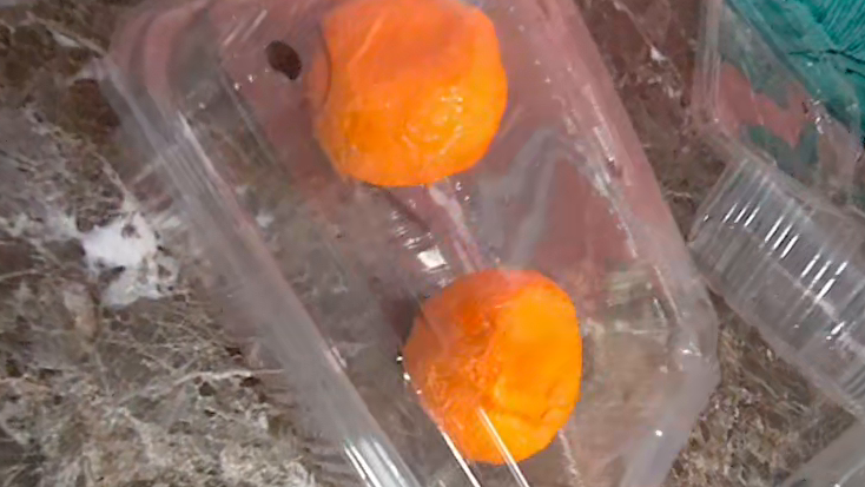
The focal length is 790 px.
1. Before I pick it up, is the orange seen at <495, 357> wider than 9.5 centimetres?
Nope.
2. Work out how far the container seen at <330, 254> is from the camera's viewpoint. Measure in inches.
Roughly 9.6 inches.
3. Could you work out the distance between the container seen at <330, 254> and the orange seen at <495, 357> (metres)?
Roughly 0.061 metres.
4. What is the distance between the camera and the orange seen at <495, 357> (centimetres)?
Roughly 23.0 centimetres.
